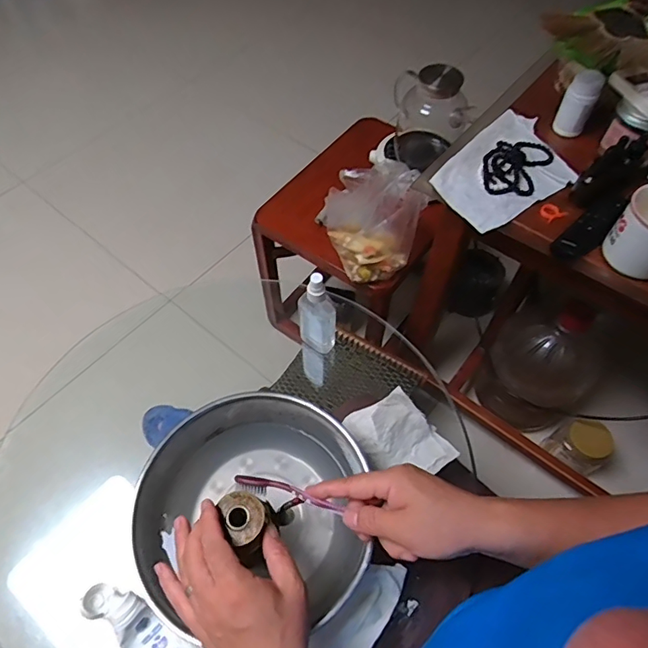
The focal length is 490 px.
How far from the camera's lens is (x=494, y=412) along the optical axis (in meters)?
1.209

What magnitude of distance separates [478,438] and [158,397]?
0.873m

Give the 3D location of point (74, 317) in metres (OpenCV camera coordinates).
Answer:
(-0.895, -0.025, 1.758)

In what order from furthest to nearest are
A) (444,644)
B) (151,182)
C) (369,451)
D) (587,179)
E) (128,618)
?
(151,182), (587,179), (369,451), (128,618), (444,644)

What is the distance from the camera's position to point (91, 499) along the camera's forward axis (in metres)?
1.330

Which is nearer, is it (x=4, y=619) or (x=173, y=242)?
(x=4, y=619)

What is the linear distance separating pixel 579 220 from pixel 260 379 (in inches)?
36.29

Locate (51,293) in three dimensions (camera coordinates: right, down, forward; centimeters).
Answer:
(-97.9, -11.0, 176.1)

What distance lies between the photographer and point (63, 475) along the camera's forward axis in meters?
1.306

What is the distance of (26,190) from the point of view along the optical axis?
1.717 meters

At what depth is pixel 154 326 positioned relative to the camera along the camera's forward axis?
1.386 m

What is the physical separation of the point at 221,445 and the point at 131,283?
1142 mm

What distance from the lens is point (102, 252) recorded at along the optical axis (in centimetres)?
160.0

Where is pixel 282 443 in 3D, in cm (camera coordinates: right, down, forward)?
(-5.0, 14.4, 59.1)

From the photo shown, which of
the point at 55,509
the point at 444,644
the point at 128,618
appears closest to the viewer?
the point at 444,644

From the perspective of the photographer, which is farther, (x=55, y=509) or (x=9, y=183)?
(x=9, y=183)

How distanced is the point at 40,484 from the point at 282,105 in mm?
2156

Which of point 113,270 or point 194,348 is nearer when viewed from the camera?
point 194,348

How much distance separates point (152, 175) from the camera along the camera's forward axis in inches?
85.90

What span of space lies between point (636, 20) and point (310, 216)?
0.624 m

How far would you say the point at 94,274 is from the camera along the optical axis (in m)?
1.651

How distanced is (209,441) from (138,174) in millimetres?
1900

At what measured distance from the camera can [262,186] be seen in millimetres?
2258
